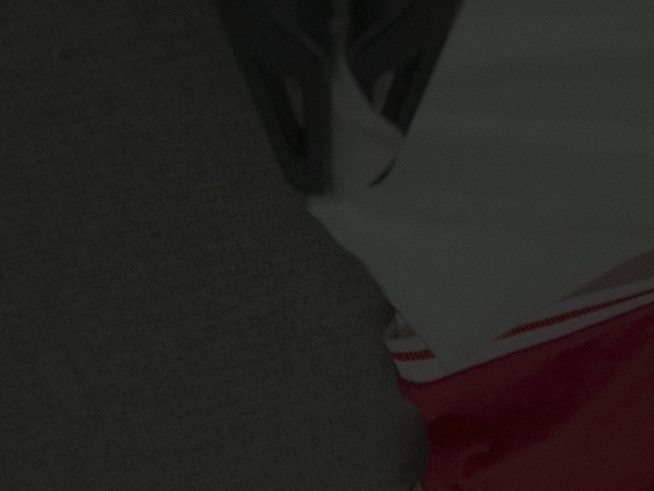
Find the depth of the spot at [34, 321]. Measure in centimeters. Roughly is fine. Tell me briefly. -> Maybe 16 cm.
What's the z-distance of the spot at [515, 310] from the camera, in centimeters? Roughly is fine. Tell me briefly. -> Close to 16 cm.
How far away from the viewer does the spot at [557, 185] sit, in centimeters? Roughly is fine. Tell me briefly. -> About 15 cm.
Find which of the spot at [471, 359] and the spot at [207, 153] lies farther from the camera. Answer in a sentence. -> The spot at [471, 359], it's more distant.
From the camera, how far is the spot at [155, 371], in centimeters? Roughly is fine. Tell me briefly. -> 17 cm, roughly.
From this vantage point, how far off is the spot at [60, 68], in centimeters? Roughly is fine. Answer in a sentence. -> Its depth is about 13 cm.
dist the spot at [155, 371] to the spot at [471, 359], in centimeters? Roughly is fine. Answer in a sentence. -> My estimate is 8 cm.
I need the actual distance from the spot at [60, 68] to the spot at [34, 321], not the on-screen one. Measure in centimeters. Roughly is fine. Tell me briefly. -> About 6 cm apart.
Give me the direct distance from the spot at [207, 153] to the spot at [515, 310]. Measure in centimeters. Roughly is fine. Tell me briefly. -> Roughly 8 cm in a straight line.
